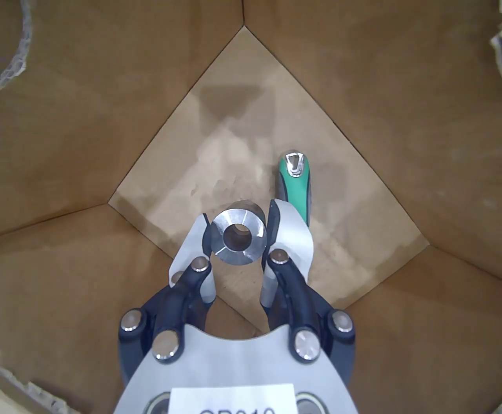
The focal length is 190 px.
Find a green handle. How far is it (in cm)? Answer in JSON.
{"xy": [293, 189], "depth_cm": 16.8}
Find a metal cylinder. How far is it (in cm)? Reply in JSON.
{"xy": [230, 246], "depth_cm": 12.2}
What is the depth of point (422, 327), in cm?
15.3
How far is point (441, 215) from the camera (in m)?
0.14
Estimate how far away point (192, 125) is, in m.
0.18
